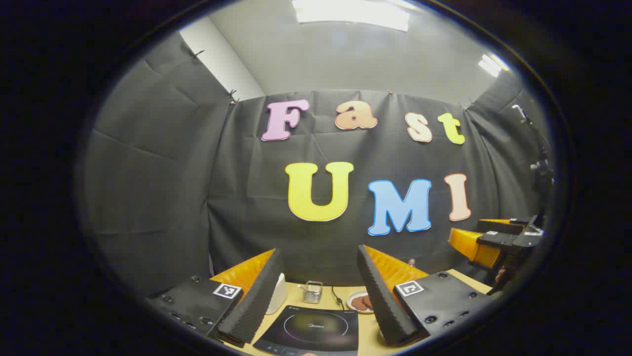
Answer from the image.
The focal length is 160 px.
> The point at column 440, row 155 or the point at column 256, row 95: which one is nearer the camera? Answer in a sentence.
It looks like the point at column 440, row 155 is nearer.
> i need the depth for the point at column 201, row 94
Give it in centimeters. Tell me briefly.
Looks like 67.0cm.
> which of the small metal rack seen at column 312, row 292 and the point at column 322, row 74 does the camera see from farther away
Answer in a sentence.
The point at column 322, row 74 sits farther back.
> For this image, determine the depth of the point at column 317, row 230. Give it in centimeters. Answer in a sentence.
The depth is 75.1cm.
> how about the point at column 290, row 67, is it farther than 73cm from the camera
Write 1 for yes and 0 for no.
1
